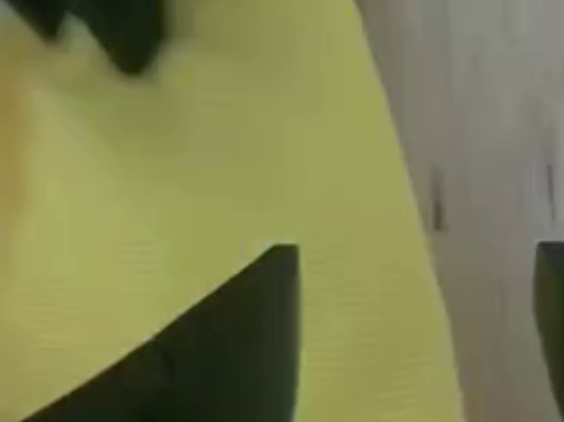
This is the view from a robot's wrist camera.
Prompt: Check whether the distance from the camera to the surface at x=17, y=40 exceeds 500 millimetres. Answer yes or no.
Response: no

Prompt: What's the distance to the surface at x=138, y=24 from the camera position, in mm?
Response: 195 millimetres

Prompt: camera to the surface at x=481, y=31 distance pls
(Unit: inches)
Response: 7.4 inches

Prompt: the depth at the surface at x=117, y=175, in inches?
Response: 8.4 inches

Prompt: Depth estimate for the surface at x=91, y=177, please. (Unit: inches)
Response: 8.4 inches

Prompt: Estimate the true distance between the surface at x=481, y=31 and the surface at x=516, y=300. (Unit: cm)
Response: 6.8 centimetres

